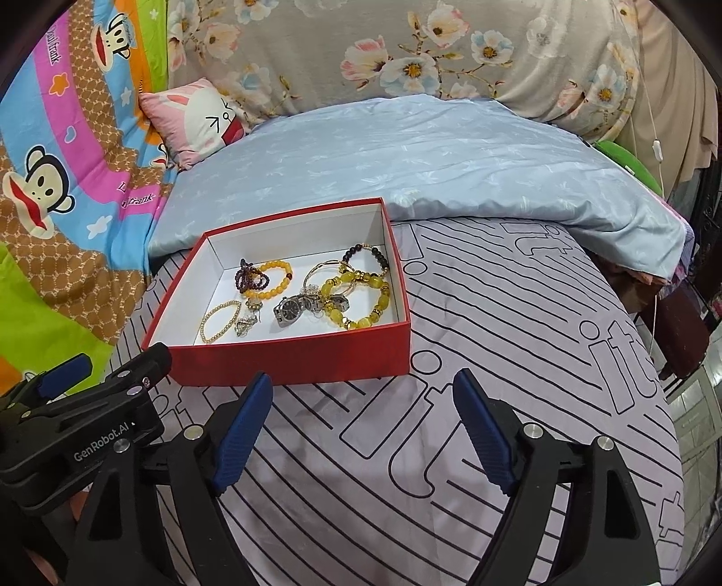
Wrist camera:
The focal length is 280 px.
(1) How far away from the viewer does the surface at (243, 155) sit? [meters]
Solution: The surface at (243, 155) sits 0.641 metres from the camera.
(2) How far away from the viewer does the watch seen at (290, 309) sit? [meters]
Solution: The watch seen at (290, 309) sits 0.273 metres from the camera.
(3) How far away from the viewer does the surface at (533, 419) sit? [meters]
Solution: The surface at (533, 419) sits 0.175 metres from the camera.
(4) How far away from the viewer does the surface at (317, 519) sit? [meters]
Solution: The surface at (317, 519) sits 0.151 metres from the camera.
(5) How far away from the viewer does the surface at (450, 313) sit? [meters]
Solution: The surface at (450, 313) sits 0.257 metres from the camera.
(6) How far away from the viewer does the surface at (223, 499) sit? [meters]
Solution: The surface at (223, 499) sits 0.160 metres from the camera.
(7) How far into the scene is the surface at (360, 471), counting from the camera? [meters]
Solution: From where the picture was taken, the surface at (360, 471) is about 0.174 metres away.
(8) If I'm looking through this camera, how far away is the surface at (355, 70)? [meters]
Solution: The surface at (355, 70) sits 0.765 metres from the camera.
